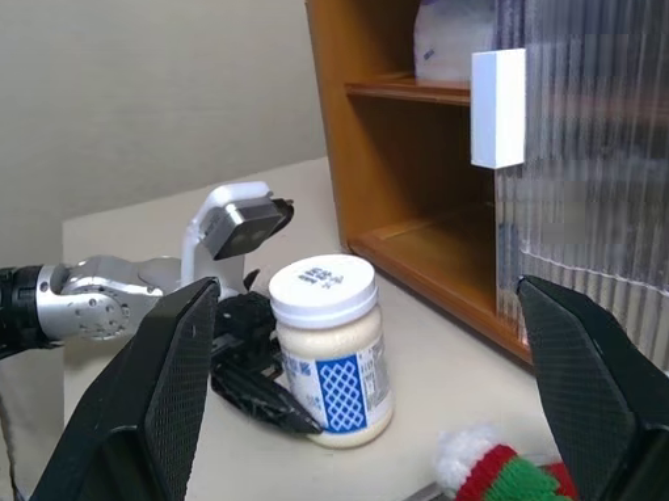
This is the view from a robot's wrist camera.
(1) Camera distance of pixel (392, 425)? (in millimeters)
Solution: Looking through the camera, pixel (392, 425) is about 302 millimeters away.
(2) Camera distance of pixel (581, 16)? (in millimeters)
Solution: Looking through the camera, pixel (581, 16) is about 224 millimeters away.
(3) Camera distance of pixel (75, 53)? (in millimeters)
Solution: Looking through the camera, pixel (75, 53) is about 871 millimeters away.
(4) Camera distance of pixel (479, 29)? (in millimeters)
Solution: Looking through the camera, pixel (479, 29) is about 318 millimeters away.
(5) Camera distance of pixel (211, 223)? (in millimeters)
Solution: Looking through the camera, pixel (211, 223) is about 303 millimeters away.
